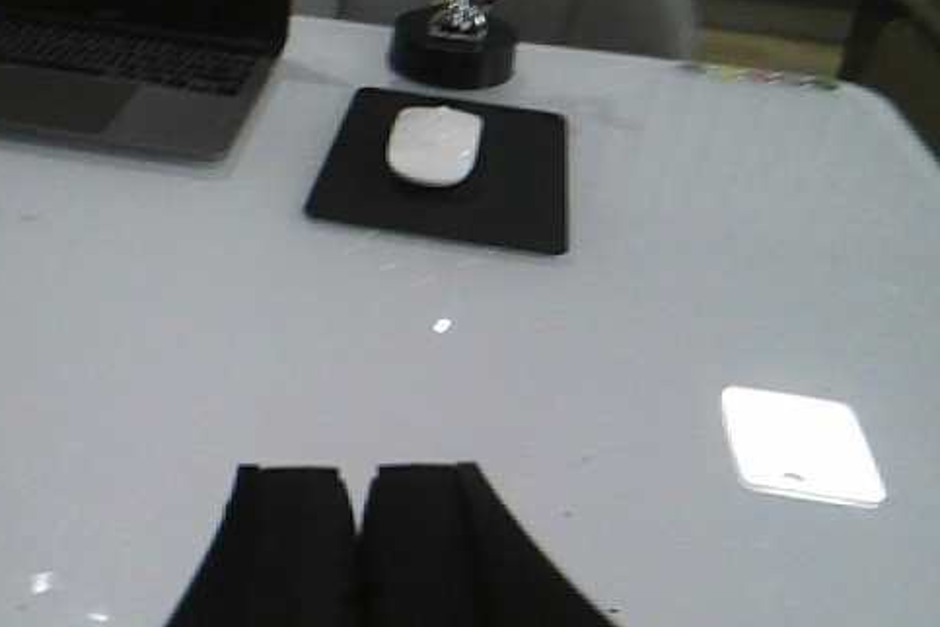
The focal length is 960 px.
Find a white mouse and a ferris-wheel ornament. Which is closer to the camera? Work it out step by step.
White mouse: at (433, 145), depth ≈ 63.3 cm
Ferris-wheel ornament: at (450, 43), depth ≈ 77.2 cm
Comparison: 63.3 < 77.2
Closer: white mouse
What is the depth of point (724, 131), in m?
0.752
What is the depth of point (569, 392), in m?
0.471
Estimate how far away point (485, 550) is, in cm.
9.7
